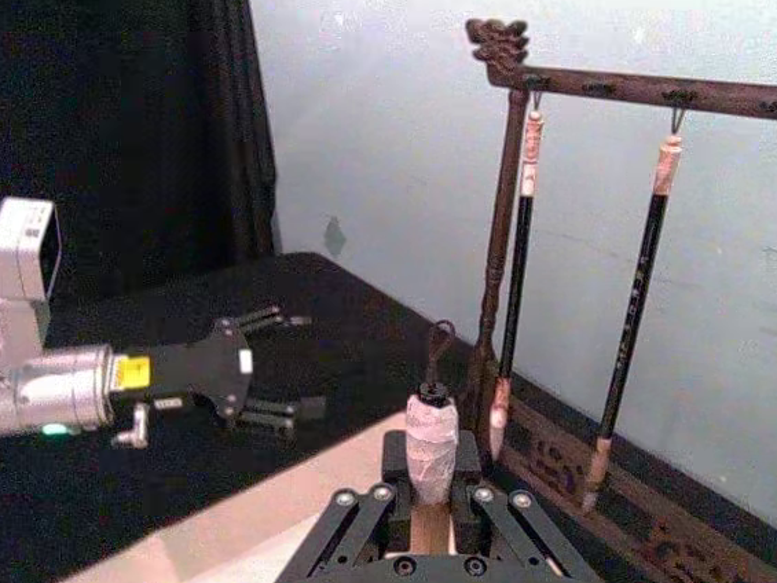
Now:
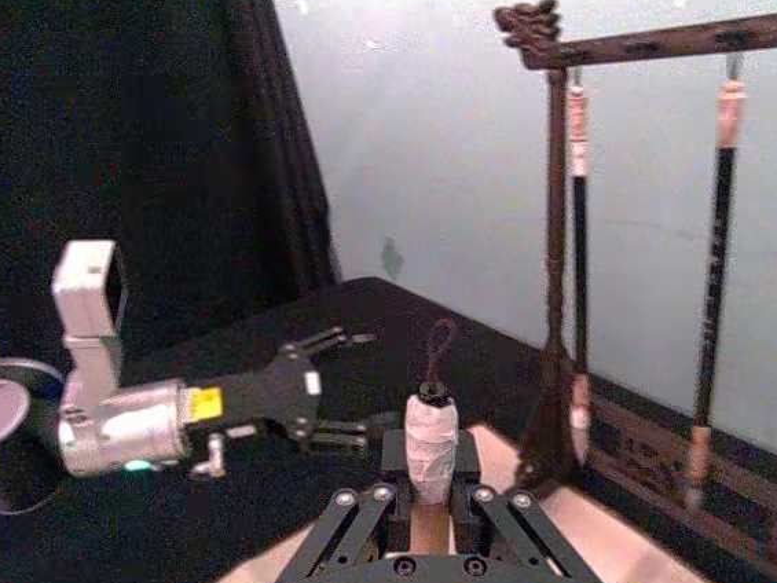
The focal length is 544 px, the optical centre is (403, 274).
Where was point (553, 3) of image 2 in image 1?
[524, 26]
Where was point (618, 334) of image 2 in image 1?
[542, 340]
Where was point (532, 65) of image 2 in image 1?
[496, 82]
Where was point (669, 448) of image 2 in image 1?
[574, 454]
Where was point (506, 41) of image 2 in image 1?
[475, 54]
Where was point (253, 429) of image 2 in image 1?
[180, 402]
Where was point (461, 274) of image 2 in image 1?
[401, 263]
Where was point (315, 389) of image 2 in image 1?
[247, 368]
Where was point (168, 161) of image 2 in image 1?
[111, 108]
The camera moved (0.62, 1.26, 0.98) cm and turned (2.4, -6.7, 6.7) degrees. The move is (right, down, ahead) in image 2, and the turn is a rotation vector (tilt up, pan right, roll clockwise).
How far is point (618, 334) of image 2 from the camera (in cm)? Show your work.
Match in image 1: (542, 340)
Lens distortion: small
With the camera's turn undone = (542, 340) rotated by (-2.4, 6.7, -6.7) degrees = (622, 345)
Shift in y = 345 - 334 = 11 px
Pixels from centre = 345 - 274 = 71 px
Depth = (focal length × move down - pixels from centre × move ahead) / shift = (544 × 1.26 - 71 × 0.98) / 11 = (685.44 - 69.58) / 11 = 615.86 / 11 = 56.0 cm
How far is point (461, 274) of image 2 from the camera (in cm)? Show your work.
Match in image 1: (401, 263)
Lens distortion: small
With the camera's turn undone = (401, 263) rotated by (-2.4, 6.7, -6.7) degrees = (465, 282)
Shift in y = 282 - 274 = 8 px, too small to triangulate
Depth by eye ≈ 74.7 cm
